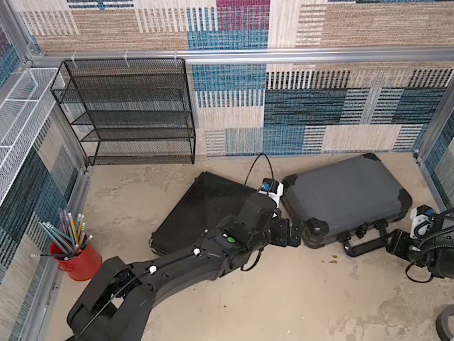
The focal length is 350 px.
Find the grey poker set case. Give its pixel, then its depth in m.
(349, 195), 0.992 m
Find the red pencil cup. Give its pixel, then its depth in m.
(87, 259), 0.991 m
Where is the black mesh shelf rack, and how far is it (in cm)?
(118, 111), 111.3 cm
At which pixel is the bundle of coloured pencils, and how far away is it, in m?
(75, 239), 0.902 m
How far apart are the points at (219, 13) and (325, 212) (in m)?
0.58
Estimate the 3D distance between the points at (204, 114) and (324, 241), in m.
0.54
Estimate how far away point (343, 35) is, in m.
0.94
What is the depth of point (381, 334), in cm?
85.5
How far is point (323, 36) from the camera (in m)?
0.94
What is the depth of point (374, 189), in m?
1.01
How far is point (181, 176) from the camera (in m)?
1.18
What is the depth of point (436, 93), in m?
1.09
